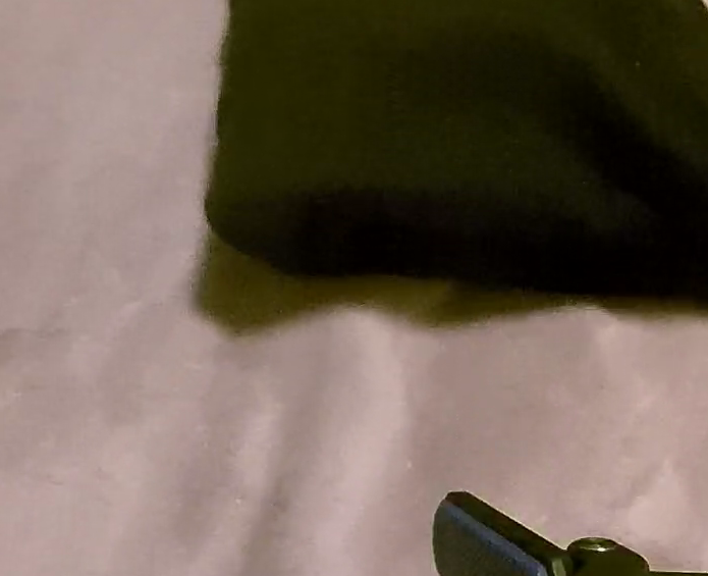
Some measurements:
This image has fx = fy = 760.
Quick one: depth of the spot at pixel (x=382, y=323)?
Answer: 313 mm
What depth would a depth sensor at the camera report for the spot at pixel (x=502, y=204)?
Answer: 294 mm
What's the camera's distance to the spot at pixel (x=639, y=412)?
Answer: 299 mm
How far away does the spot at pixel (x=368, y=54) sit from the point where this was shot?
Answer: 307 mm
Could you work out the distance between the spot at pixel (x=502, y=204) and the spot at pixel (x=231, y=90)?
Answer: 122 mm
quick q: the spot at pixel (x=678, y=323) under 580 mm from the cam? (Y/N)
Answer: Y
